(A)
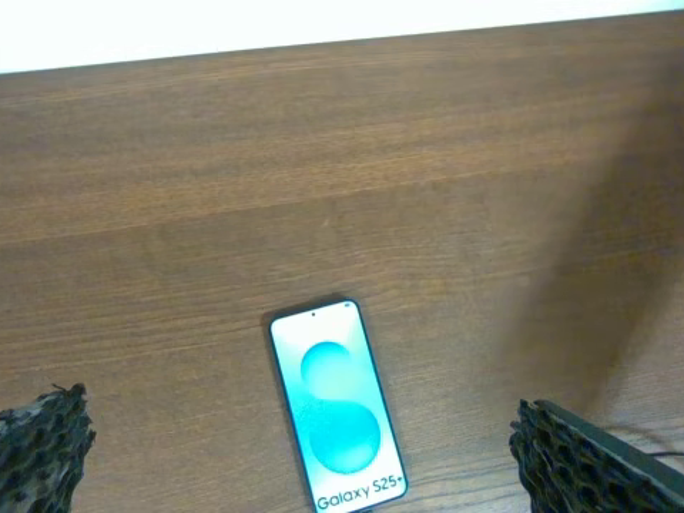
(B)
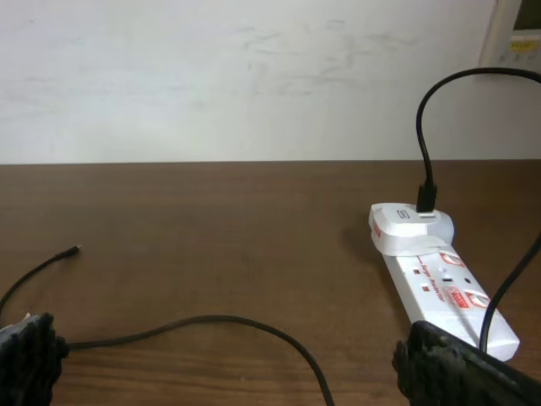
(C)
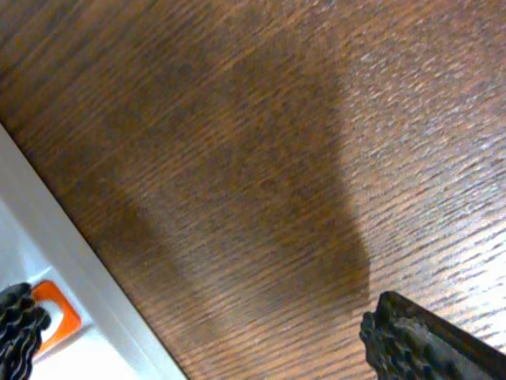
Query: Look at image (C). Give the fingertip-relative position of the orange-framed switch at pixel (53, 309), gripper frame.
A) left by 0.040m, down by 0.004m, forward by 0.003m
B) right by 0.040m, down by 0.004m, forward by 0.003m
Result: A
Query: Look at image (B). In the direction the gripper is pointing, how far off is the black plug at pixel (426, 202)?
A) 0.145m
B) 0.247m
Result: B
